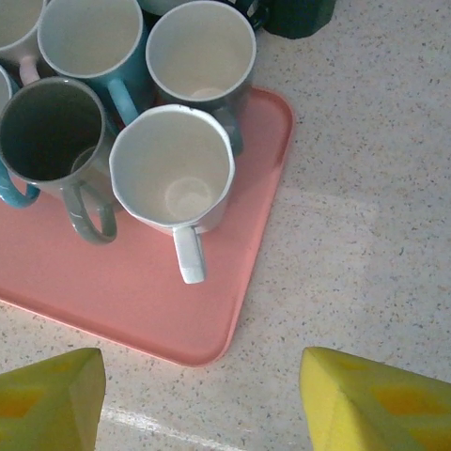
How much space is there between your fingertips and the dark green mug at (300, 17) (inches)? 14.0 in
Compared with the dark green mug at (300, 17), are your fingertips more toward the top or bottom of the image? bottom
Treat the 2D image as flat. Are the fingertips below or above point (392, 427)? above
